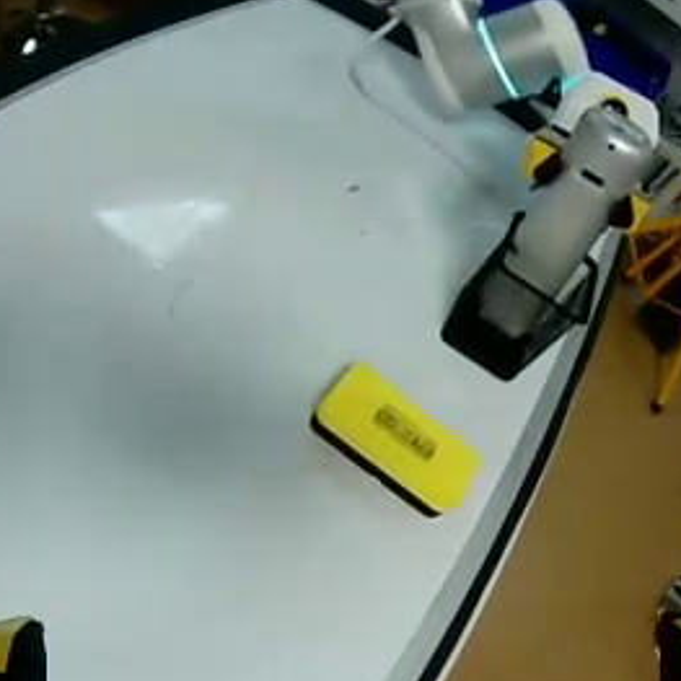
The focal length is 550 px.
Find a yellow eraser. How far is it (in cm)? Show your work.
Position in the image: (366, 415)
Edges: (332, 390), (465, 494)
Size in pixels = sqrt((465 - 332)^2 + (494 - 390)^2) = 169 px
Actual size: about 10.9 cm
Distance from the camera = focal length * actual size / size in pixels = 550 * 10.9 / 169 = 35.5 cm
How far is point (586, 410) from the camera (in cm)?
157.6
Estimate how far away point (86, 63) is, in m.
0.454
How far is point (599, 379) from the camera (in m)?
1.655
